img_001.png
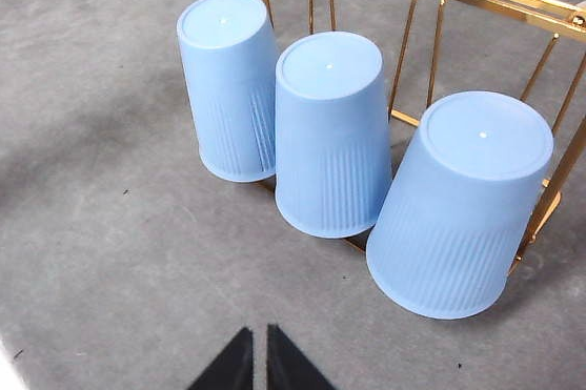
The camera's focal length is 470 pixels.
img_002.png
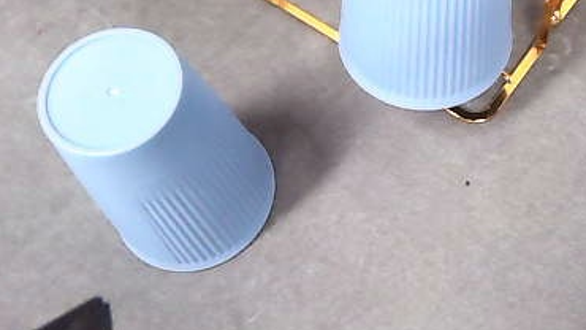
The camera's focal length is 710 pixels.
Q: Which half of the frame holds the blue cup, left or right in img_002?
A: left
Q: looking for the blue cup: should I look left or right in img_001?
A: right
